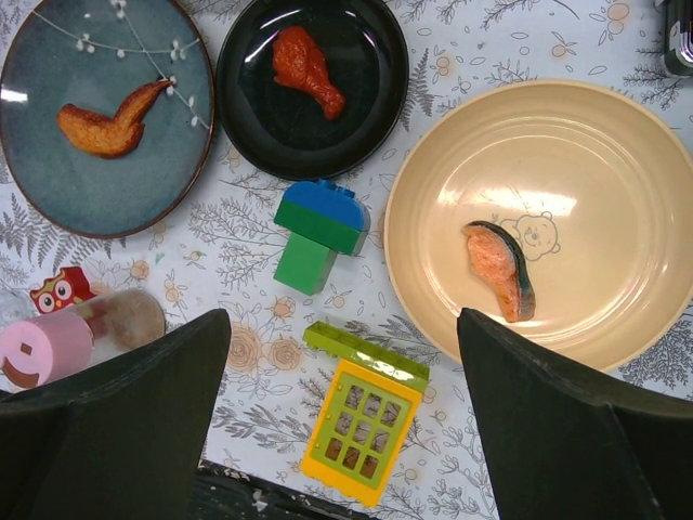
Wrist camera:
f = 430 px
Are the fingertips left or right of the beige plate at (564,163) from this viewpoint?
left
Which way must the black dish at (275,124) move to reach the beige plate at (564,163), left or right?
right
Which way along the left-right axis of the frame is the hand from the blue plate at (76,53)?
right
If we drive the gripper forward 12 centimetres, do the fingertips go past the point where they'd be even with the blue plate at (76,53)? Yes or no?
no
